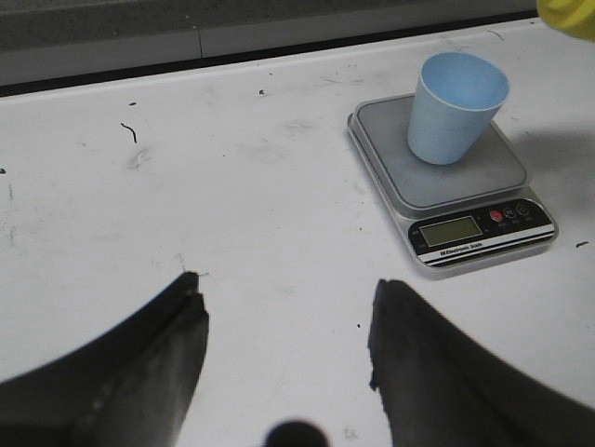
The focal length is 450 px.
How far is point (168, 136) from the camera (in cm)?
49.4
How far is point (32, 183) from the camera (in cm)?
44.6
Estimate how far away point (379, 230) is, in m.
0.437
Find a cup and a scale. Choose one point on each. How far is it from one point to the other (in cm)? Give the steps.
Cup: pixel (461, 90), depth ≈ 42.7 cm
Scale: pixel (468, 214), depth ≈ 42.6 cm
Difference in the image plane ≈ 11.5 cm
Depth difference = 42.7 − 42.6 = 0.1 cm
Total distance = √(difference in the image plane² + depth difference²) = √(11.5² + 0.1²) = 11.5 cm
